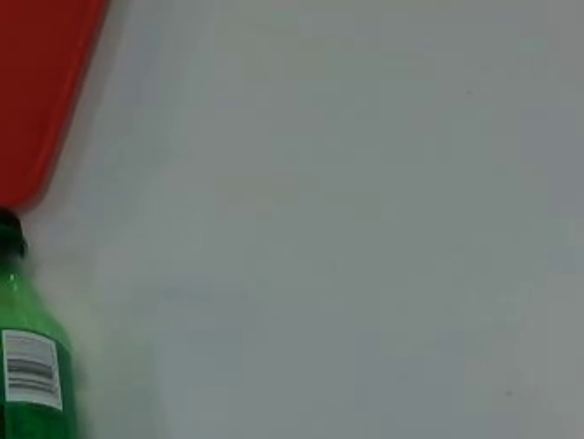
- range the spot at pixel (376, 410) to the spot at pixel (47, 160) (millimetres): 214
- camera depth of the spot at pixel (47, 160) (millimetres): 537
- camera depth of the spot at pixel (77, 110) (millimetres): 577
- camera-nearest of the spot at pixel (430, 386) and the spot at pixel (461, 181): spot at pixel (430, 386)
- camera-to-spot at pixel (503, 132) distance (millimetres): 560
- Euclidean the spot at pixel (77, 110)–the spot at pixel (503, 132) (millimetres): 229
